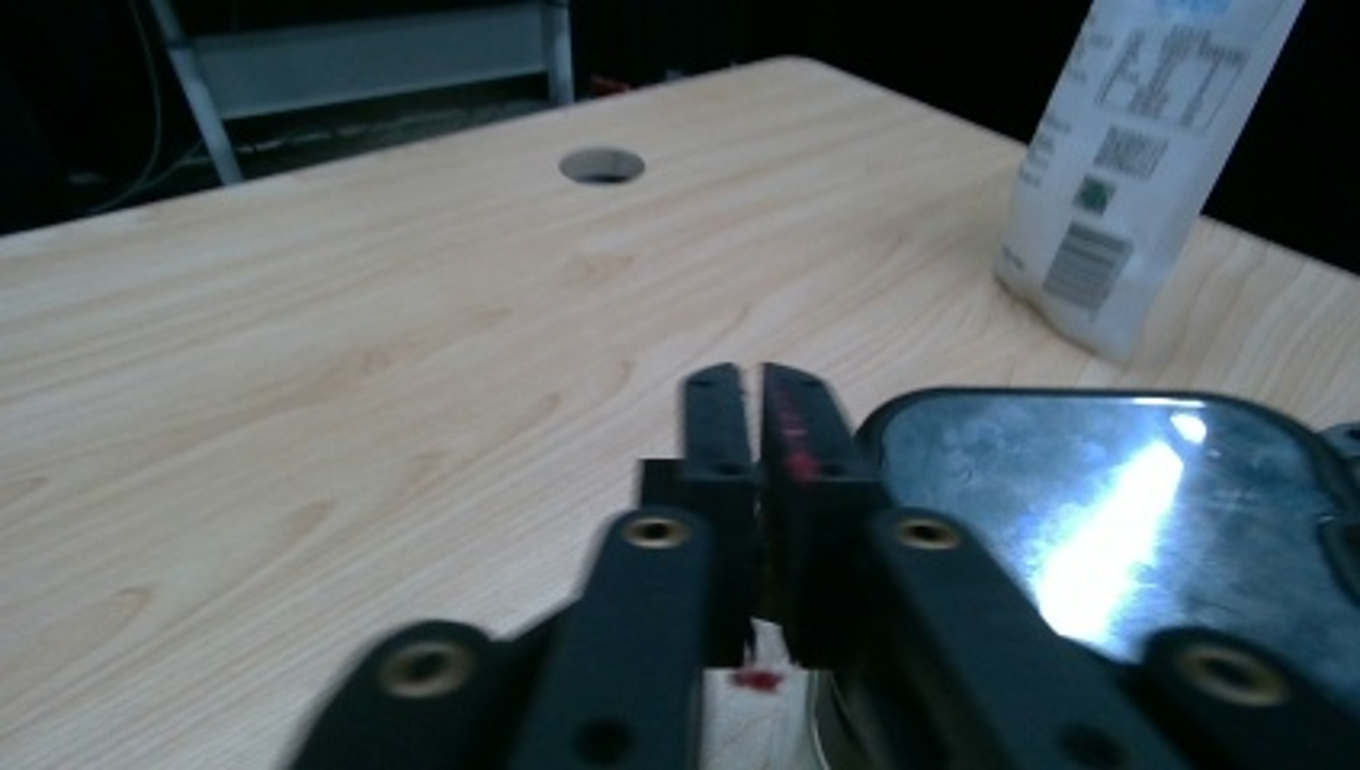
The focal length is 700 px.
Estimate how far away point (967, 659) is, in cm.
5.4
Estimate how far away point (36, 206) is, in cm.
113.1
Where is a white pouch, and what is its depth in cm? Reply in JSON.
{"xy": [1172, 56], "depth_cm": 24.8}
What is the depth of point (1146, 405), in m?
0.110
